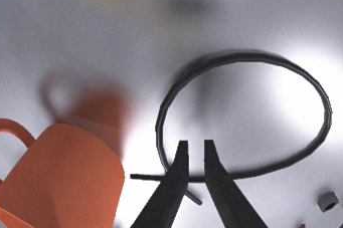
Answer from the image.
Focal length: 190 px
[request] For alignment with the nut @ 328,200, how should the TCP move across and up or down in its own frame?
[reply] The planar move that aligns the end effector with the nut @ 328,200 is 15.9 cm right and 10.8 cm down.
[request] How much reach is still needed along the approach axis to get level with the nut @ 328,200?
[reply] In the pointing direction, the distance still to close between the jaws and the nut @ 328,200 is 1.2 cm.
